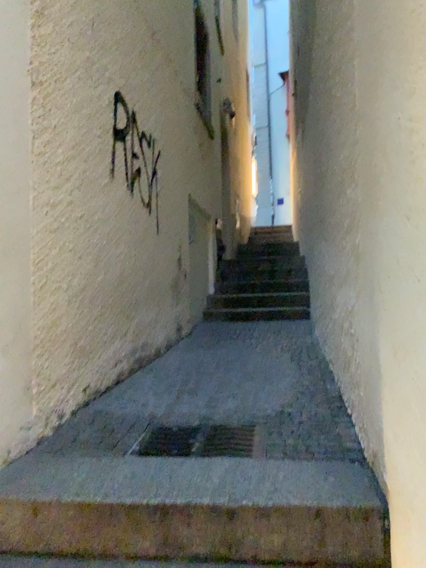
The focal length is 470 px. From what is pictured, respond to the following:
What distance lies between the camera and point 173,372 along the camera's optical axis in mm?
3242

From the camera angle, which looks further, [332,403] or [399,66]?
[332,403]

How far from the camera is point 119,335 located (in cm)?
300

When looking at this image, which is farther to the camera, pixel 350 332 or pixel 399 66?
pixel 350 332

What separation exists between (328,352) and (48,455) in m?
2.02

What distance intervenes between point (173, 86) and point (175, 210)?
1.29 metres

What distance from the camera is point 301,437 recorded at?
1955 mm

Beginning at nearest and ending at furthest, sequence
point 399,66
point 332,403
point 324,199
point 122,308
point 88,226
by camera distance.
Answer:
point 399,66 → point 332,403 → point 88,226 → point 122,308 → point 324,199

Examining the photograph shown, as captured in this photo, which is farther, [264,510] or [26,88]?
[26,88]

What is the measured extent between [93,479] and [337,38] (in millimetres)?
2113

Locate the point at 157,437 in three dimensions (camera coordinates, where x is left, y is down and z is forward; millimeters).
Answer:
(236, 690, 2043)

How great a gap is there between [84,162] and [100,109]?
0.41 meters

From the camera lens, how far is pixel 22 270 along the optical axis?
185cm

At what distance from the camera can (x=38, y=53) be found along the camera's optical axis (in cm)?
200

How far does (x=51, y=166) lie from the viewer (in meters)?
2.13

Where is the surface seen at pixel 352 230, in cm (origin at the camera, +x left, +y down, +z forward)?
(-54, -18, 181)

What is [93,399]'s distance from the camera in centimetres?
256

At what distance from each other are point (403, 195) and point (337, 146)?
4.42ft

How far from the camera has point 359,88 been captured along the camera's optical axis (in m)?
1.51

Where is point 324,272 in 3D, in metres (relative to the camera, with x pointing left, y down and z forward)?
(-0.83, -0.04, 3.49)

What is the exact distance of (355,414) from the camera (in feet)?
6.33

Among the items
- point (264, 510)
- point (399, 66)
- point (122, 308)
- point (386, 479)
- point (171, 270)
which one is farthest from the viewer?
point (171, 270)

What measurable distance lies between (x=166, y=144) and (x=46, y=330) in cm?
274
